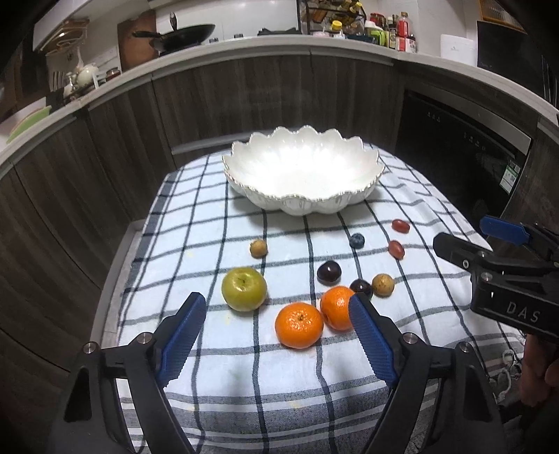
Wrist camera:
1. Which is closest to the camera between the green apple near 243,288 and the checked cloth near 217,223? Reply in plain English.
The green apple near 243,288 and the checked cloth near 217,223 differ in depth, and the closer of them is the green apple.
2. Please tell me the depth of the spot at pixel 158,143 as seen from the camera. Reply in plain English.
Relative to the camera, the spot at pixel 158,143 sits at a depth of 72.9 centimetres.
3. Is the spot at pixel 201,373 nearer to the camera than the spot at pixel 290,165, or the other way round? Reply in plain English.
Looking at the spot at pixel 290,165 and the spot at pixel 201,373, what sits nearer the lens is the spot at pixel 201,373.
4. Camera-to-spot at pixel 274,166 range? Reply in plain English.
Looking through the camera, the spot at pixel 274,166 is about 43.9 centimetres away.
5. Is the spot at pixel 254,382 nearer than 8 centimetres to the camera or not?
No
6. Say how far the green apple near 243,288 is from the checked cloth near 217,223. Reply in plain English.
The distance from the green apple near 243,288 to the checked cloth near 217,223 is 16.0 centimetres.
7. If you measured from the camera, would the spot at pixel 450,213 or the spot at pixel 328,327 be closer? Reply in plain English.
Checking the spot at pixel 450,213 against the spot at pixel 328,327, the one with less depth is the spot at pixel 328,327.
